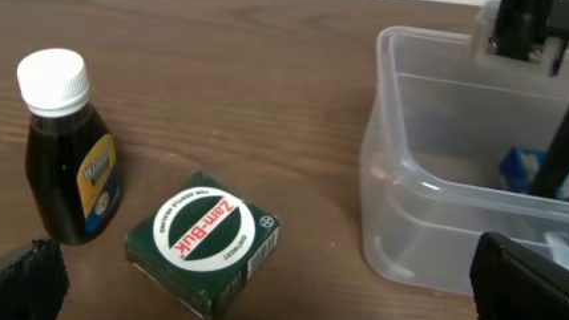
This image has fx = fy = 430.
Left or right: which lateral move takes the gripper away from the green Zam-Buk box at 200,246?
Right
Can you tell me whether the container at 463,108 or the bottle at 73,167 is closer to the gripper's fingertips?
The bottle
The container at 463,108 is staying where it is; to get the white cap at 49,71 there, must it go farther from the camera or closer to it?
Farther
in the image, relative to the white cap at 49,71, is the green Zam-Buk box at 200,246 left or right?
Right
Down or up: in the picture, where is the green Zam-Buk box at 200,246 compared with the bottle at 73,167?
Down
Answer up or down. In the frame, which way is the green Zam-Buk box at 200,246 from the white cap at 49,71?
Down
